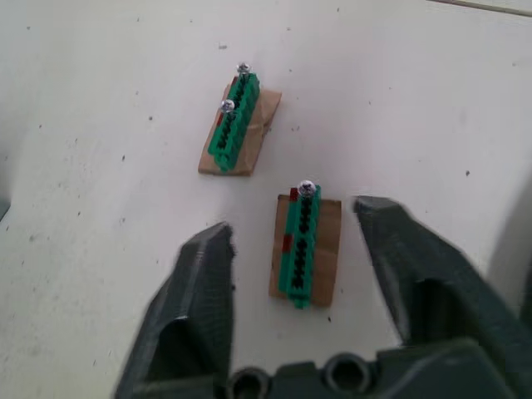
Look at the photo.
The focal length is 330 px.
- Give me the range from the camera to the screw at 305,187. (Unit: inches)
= 4.7
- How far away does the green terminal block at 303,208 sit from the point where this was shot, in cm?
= 11.8
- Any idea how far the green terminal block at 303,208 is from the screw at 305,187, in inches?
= 0.3
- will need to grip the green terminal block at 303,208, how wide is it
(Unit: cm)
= 1.1
